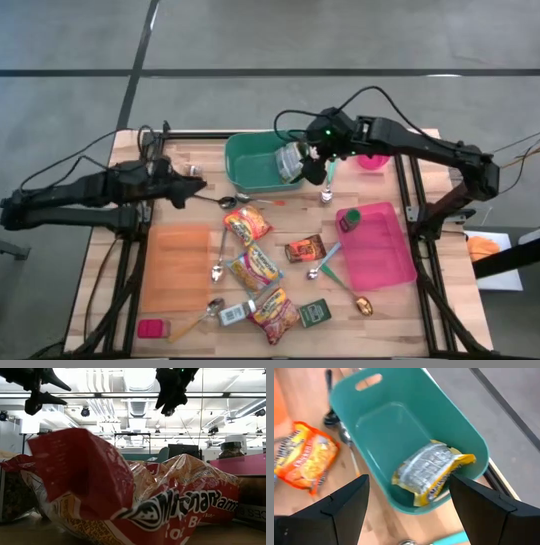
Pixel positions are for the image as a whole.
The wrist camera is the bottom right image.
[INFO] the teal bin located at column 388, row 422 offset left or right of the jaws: 3.4 centimetres left
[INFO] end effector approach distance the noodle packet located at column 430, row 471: 16.3 centimetres
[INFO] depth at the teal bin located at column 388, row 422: 40.3 centimetres
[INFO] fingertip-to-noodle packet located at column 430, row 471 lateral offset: 4.8 centimetres right
